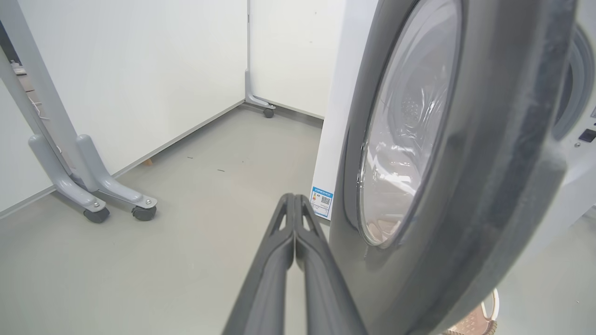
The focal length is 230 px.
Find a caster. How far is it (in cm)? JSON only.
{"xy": [143, 214], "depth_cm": 62.8}
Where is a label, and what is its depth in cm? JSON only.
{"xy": [321, 197], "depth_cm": 67.4}
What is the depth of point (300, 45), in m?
1.009
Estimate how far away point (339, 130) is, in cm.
51.9
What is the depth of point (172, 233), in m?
0.611
